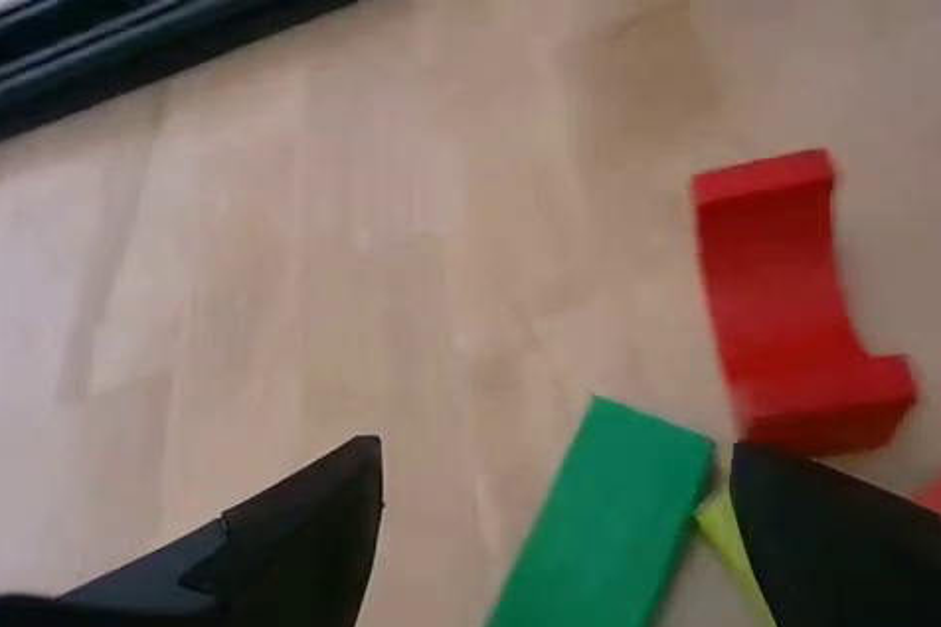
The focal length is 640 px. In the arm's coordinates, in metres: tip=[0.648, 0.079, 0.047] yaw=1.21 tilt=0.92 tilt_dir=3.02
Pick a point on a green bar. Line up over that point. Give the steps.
Green bar: pixel (599, 548)
Spot straight below the gripper: (596, 521)
Gap right in the picture ~ 0.001 m
Gap up in the picture ~ -0.006 m
Picture right, in the arm's axes = (cos(yaw), sin(yaw)) = (cos(1.21), sin(1.21)) = (0.353, 0.936)
Picture up, in the arm's axes = (-sin(yaw), cos(yaw)) = (-0.936, 0.353)
Move = gap right * picture right + gap up * picture up = 0.001 * (0.353, 0.936) + (-0.006) * (-0.936, 0.353) = (0.006, -0.001) m
Target = tip + move = (0.648, 0.079) + (0.006, -0.001) = (0.654, 0.078) m
Distance to move = sqrt(0.006**2 + (-0.001)**2) = 0.006 m
Lined up before moving (within 0.02 m)? 0.006 < 0.02, so yes
